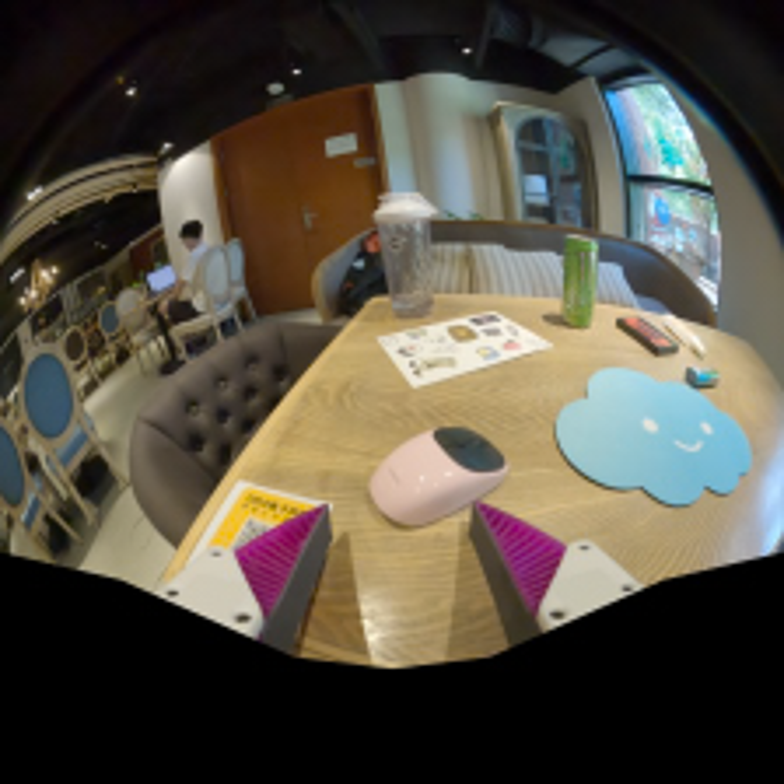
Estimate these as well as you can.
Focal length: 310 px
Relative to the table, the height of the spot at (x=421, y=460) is 3.1 cm.
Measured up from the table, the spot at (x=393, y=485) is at 2.3 cm.
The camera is 19.0 cm above the table.
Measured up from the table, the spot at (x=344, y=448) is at 0.0 cm.
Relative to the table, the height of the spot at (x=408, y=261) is 10.4 cm.
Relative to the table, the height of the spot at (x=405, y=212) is 18.5 cm.
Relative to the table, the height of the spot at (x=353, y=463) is 0.0 cm.
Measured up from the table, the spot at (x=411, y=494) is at 2.2 cm.
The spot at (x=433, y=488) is 2.5 cm above the table.
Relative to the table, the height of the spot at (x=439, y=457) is 3.1 cm.
